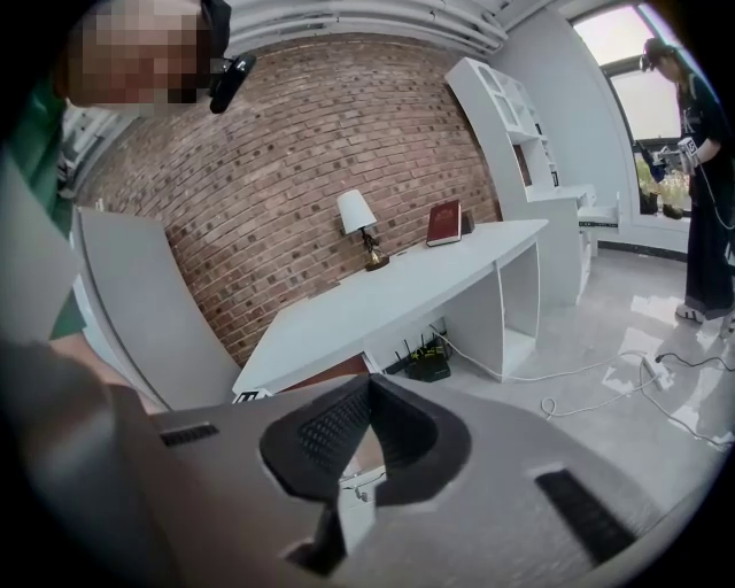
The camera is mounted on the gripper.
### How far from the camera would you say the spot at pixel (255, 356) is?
The z-distance from the camera to the spot at pixel (255, 356) is 45.8 cm.

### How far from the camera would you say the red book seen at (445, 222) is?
The z-distance from the camera to the red book seen at (445, 222) is 72.0 cm.

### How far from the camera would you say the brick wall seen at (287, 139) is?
The z-distance from the camera to the brick wall seen at (287, 139) is 68.5 cm.

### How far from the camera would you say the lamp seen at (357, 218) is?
The z-distance from the camera to the lamp seen at (357, 218) is 72.6 cm.

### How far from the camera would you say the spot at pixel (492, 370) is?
The z-distance from the camera to the spot at pixel (492, 370) is 74.8 cm.

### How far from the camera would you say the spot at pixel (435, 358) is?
The z-distance from the camera to the spot at pixel (435, 358) is 102.8 cm.

